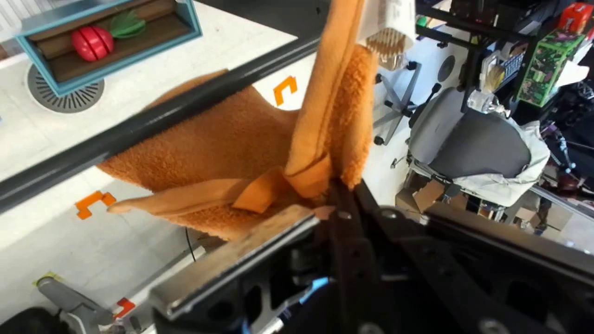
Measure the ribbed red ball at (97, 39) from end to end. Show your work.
Actual size ≈ 5.6 cm
Edge pixels: (76, 50), (110, 33)
Apparent size = √((110 - 76)² + (50 - 33)²) = 38 px
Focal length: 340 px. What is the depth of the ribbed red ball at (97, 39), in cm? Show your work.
Depth = focal length · actual size / apparent size = 340 · 5.6 / 38 = 50.1 cm
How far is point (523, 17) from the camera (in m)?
1.265
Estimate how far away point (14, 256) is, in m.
1.317
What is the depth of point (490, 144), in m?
2.095
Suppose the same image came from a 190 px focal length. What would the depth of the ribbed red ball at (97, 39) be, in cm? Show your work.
Depth = focal length · actual size / apparent size = 190 · 5.6 / 38 = 28.0 cm
